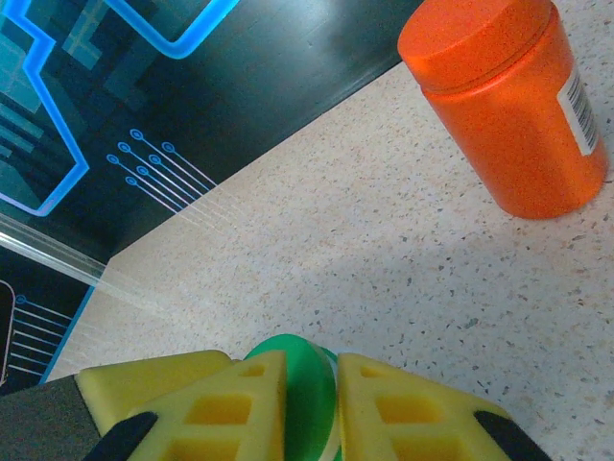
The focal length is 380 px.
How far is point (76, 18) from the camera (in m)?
0.387
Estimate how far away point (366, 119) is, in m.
0.357
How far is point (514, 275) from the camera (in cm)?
18.1
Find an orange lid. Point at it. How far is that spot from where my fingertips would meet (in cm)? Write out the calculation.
Where the fingertips would meet: at (313, 374), depth ≈ 9.3 cm
Orange lid: at (455, 42), depth ≈ 12.4 cm
Ahead = object depth − fingertip depth = 12.4 − 9.3 = 3.1 cm
Right of the fingertips ≈ 4.8 cm
Down from the fingertips ≈ -9.8 cm
Distance = √(ahead² + right² + down²) = √(3.1² + 4.8² + (-9.8)²) = 11.3 cm
